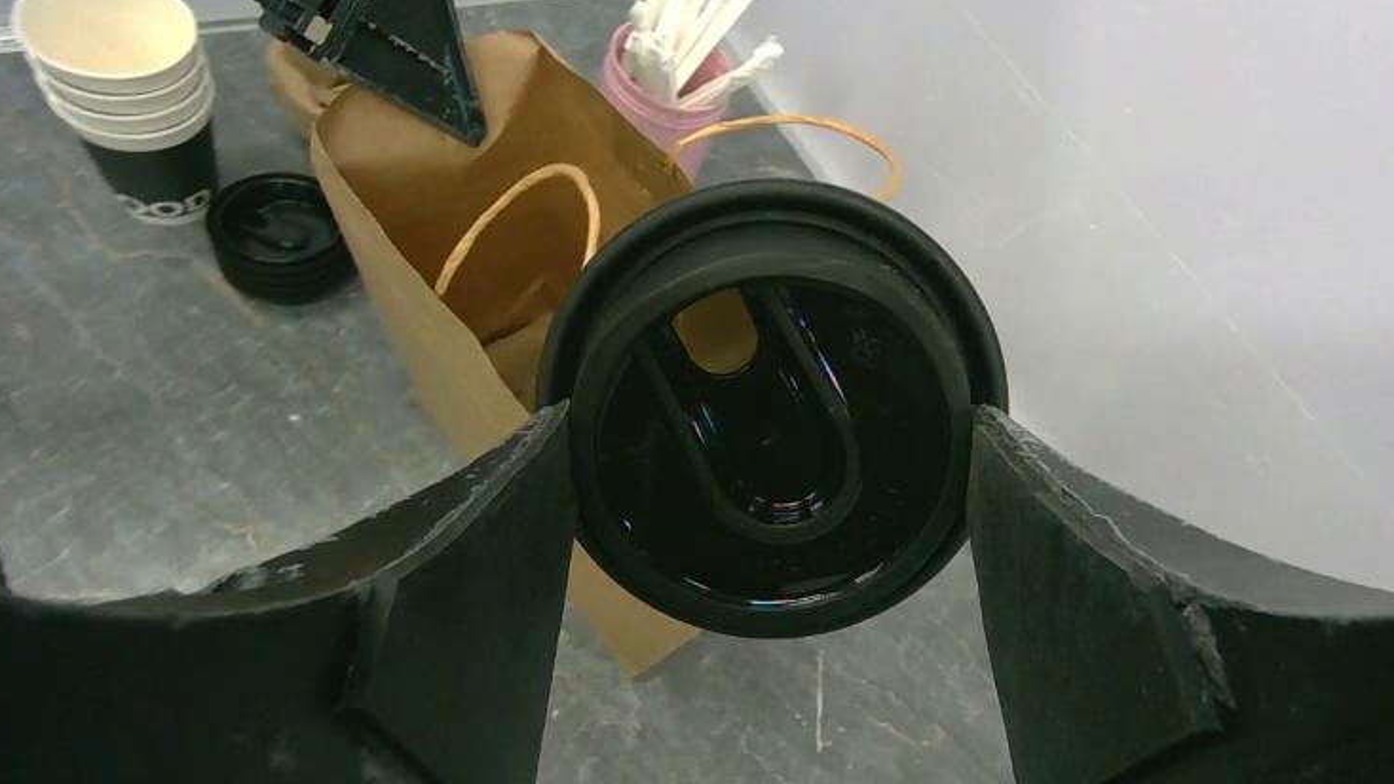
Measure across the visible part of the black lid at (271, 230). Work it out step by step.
True size ≈ 9.7 cm
Endpoints: (250, 177), (301, 302)
Size in the image = √((301 − 250)² + (302 − 177)²) = 135 px
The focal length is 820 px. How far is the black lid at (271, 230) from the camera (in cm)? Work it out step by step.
Distance = focal length × true size / size in the image = 820 × 9.7 / 135 = 58.9 cm
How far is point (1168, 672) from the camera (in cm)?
6.7
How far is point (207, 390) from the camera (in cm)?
55.0
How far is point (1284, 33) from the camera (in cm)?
55.3
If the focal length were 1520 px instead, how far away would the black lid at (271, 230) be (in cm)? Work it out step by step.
Distance = focal length × true size / size in the image = 1520 × 9.7 / 135 = 109.2 cm
